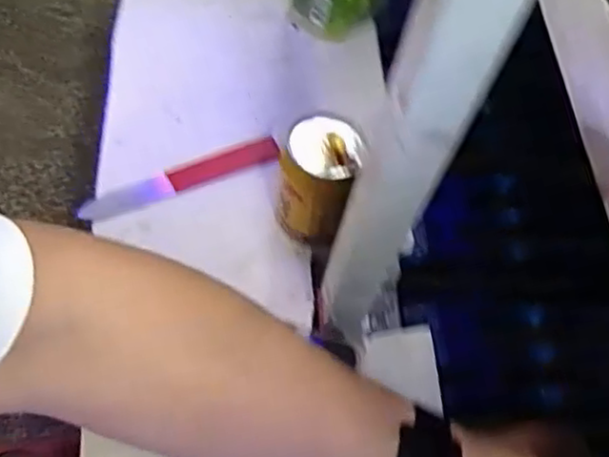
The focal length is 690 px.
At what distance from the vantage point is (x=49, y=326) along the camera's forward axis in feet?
1.015

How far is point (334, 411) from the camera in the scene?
0.351m

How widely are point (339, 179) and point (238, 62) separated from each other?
23.1cm

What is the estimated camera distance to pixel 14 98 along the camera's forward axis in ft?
4.856

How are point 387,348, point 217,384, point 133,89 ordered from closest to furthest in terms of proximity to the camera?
point 217,384 < point 387,348 < point 133,89

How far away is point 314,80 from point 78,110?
3.172 ft

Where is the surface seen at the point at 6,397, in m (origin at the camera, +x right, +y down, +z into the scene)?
(-0.140, 0.079, 0.322)

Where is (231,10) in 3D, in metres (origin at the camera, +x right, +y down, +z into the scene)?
(-0.071, -0.212, 0.667)

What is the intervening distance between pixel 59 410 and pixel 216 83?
36.8 centimetres

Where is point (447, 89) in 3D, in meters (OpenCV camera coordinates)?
(0.059, -0.057, 0.285)

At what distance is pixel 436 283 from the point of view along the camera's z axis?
0.586m

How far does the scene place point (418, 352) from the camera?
51.3 cm

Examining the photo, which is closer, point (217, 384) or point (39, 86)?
point (217, 384)

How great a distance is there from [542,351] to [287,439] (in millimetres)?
331

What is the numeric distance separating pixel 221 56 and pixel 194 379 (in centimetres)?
38.7

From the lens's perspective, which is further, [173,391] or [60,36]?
[60,36]

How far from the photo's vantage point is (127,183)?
0.562m

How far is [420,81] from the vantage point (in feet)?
0.937

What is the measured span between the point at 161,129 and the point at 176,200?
7.5cm

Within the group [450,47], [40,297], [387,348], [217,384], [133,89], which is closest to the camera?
[450,47]

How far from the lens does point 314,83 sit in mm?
651

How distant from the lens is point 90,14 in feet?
5.233

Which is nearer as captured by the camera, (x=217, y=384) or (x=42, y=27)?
(x=217, y=384)
